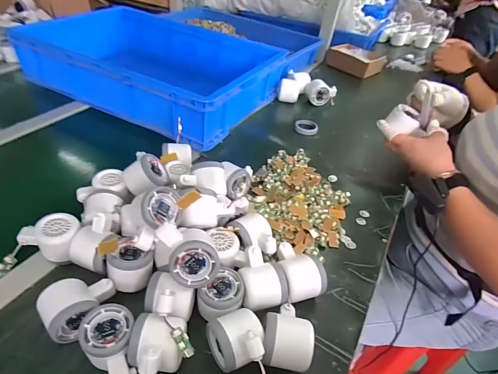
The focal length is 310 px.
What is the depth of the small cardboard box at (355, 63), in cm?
111.4
